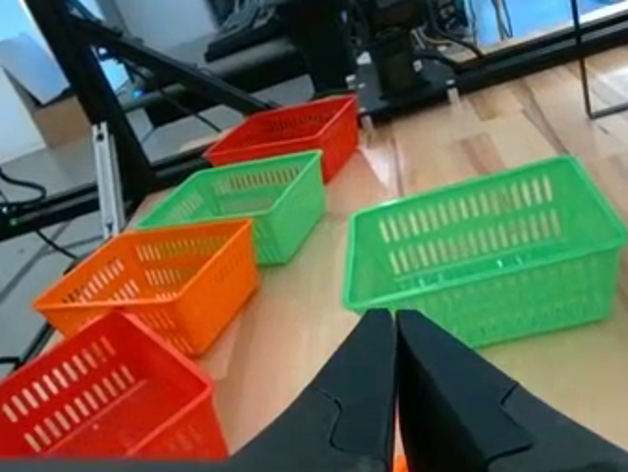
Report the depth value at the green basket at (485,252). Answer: ~0.402 m
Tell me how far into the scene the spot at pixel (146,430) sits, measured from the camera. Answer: ~0.374 m
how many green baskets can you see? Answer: There are two green baskets.
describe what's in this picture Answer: Several brightly colored plastic baskets sit on a wooden surface, with dark gripper fingers in the foreground and black equipment and cables behind.
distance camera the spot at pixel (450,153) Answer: ~0.574 m
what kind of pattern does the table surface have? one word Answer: Woodgrain
